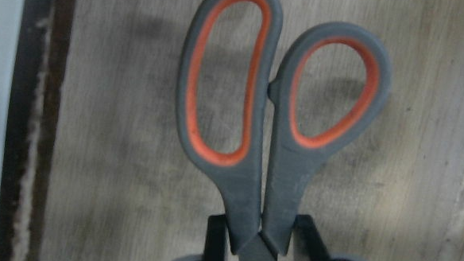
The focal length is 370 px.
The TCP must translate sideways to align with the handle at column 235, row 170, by 11 mm to the left.
